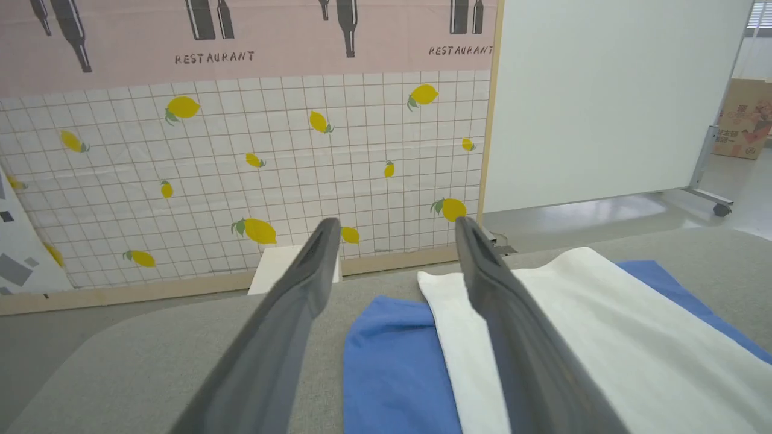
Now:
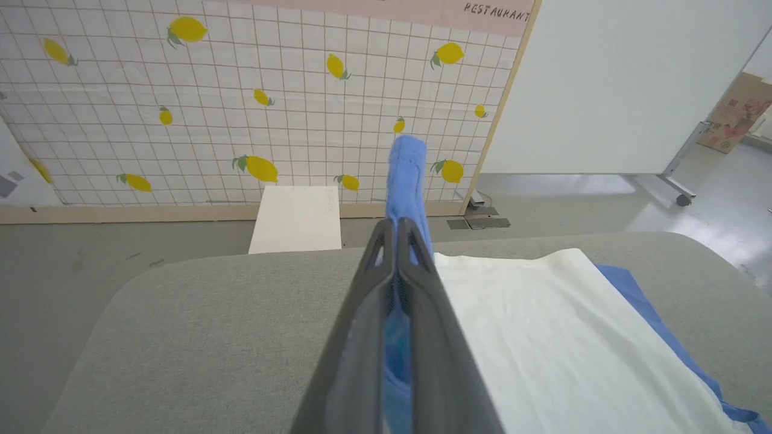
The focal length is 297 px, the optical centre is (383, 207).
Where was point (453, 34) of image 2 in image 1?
[424, 76]
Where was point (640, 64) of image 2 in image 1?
[624, 80]
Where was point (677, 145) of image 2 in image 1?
[693, 154]
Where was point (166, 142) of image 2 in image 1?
[168, 214]
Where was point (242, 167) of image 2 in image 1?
[241, 232]
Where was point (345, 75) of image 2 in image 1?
[328, 128]
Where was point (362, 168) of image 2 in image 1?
[360, 218]
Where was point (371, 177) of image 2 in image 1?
[370, 226]
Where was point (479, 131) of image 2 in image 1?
[471, 164]
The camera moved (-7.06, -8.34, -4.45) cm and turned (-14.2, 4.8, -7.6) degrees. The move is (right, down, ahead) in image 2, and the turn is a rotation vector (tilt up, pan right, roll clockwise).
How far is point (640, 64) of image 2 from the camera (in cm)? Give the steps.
Match in image 1: (624, 80)
Lens distortion: too large to triangulate
Depth ≈ 103.1 cm
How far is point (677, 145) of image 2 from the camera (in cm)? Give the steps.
Match in image 1: (693, 154)
Lens distortion: too large to triangulate
Depth ≈ 132.9 cm
